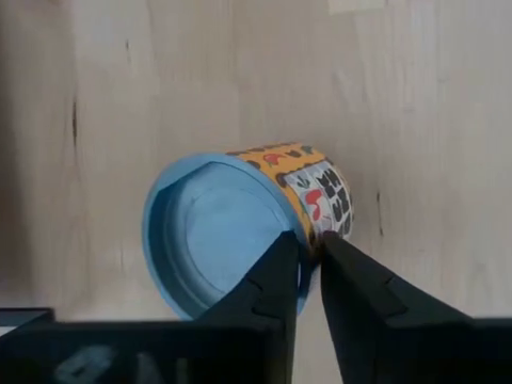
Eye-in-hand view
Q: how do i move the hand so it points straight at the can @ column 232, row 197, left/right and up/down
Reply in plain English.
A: To face the can head-on, the hand should translate 2.7 cm to the left and 1.2 cm up.
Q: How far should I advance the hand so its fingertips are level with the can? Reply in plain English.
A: Moving straight along its axis, the tool tip reaches the level of the can after 1.2 cm.
